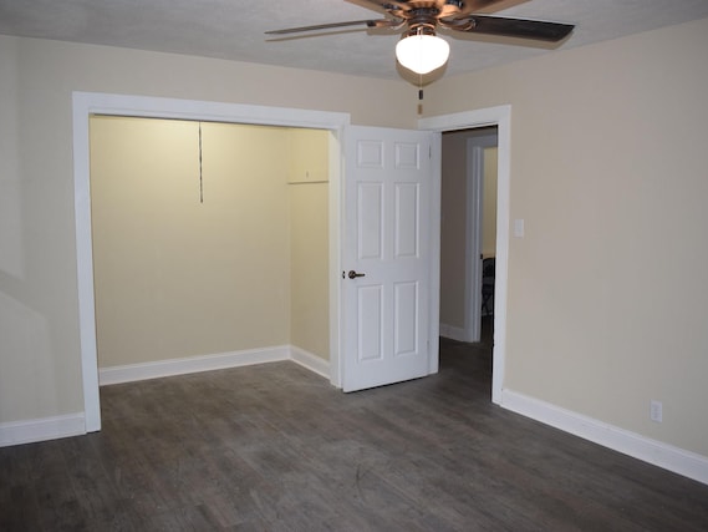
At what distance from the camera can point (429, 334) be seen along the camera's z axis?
5174 mm

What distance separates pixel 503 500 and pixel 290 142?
148 inches

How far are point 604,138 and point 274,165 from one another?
3.03 metres

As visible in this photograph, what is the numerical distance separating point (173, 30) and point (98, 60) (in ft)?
2.24

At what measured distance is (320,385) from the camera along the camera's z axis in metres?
4.95

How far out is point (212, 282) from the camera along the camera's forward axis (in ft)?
17.8

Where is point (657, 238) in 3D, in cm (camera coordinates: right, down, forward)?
(172, -16, 338)

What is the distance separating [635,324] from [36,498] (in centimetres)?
341

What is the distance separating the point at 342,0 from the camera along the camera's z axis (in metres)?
2.86

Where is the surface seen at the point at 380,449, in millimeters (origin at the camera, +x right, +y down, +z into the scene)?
(160, 1119, 3668)

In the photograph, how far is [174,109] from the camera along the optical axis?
13.3ft

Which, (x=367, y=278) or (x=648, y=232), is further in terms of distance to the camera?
(x=367, y=278)

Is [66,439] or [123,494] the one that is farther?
[66,439]

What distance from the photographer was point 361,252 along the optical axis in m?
4.70

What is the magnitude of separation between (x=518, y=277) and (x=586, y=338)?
0.67 metres

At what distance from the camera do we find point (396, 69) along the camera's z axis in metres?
4.48

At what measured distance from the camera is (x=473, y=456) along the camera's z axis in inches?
140

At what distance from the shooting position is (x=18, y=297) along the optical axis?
371 cm

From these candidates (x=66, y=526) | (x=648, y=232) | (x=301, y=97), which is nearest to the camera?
(x=66, y=526)

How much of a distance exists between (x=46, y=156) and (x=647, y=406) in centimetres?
391

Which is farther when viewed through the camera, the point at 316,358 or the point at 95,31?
the point at 316,358

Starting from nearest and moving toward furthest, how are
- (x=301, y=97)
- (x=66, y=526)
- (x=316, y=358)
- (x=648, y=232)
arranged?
1. (x=66, y=526)
2. (x=648, y=232)
3. (x=301, y=97)
4. (x=316, y=358)

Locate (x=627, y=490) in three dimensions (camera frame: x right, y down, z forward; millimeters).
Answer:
(1429, 1169, 3109)
